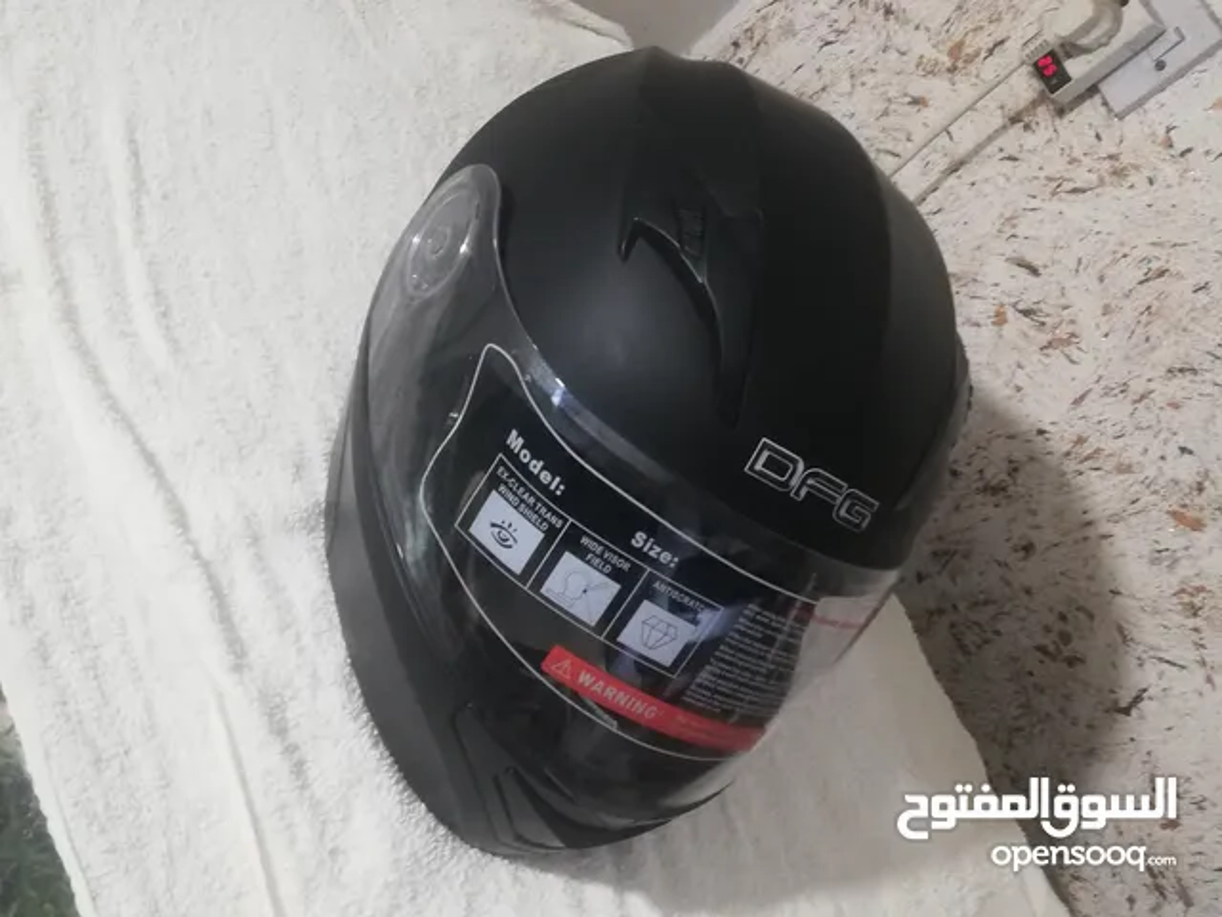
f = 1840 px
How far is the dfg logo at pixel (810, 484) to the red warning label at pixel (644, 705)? About 0.110m.
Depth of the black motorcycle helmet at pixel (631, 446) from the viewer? About 0.675m.
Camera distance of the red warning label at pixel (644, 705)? About 0.711m.
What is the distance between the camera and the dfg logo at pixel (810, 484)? About 0.681m.
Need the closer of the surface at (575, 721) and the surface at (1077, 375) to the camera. The surface at (575, 721).
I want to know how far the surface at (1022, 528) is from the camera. About 0.997m.
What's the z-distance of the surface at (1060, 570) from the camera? About 0.981m.
